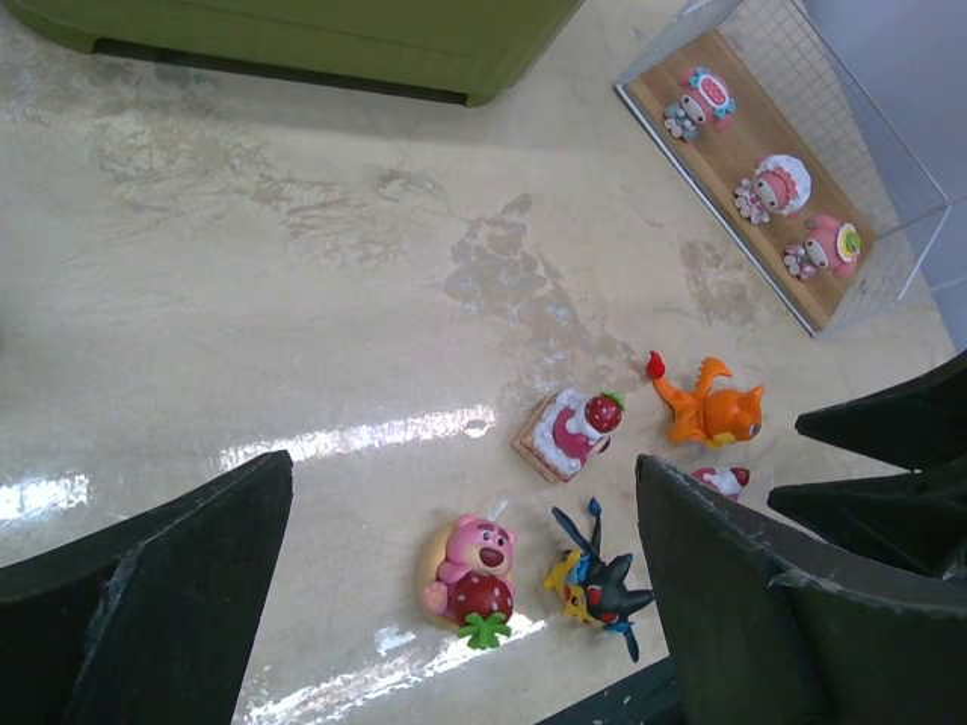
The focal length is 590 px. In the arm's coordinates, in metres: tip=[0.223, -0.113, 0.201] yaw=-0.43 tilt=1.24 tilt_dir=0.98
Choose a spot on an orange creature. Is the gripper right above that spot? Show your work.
Orange creature: at (716, 419)
Where the gripper would land: (321, 529)
Offset right in the picture ≈ 0.251 m
Offset up in the picture ≈ 0.080 m
Picture right, in the arm's axes = (cos(yaw), sin(yaw)) = (cos(-0.43), sin(-0.43)) = (0.909, -0.417)
Picture up, in the arm's axes = (-sin(yaw), cos(yaw)) = (0.417, 0.909)
Move = offset right · picture right + offset up · picture up = 0.251 · (0.909, -0.417) + 0.080 · (0.417, 0.909) = (0.262, -0.032) m
Target = tip + move = (0.223, -0.113) + (0.262, -0.032) = (0.485, -0.145) m
Distance to move = √(0.262² + (-0.032)²) = 0.264 m
Lined up (within 0.02 m)? 0.264 ≥ 0.02, so no
